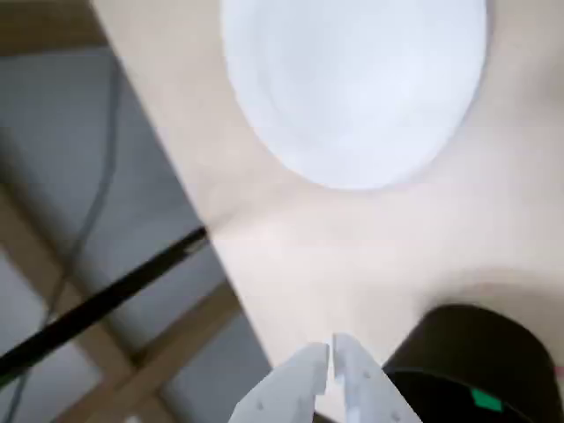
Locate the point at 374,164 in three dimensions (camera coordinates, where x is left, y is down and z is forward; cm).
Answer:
(-8.1, -4.6, 21.0)

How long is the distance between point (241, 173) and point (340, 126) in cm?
12.2

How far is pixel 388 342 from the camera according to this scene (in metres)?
0.296

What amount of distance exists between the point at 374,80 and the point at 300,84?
0.050 m

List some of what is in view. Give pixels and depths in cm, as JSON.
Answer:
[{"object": "white plate", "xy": [352, 79], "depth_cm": 19.8}]

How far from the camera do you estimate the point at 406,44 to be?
173 mm

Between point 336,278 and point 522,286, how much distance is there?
0.450ft

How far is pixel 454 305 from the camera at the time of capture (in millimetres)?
238

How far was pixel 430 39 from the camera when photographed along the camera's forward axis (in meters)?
0.164

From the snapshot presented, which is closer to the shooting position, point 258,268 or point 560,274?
point 560,274

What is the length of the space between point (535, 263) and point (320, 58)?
188 mm

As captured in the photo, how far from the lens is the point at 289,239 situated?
30.9cm

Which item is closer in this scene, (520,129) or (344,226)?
(520,129)

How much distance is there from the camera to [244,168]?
30.5 cm

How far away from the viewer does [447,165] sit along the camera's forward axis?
0.638ft

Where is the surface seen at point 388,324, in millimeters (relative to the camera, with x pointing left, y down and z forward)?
(-122, 87, 286)

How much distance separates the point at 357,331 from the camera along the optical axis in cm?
31.3
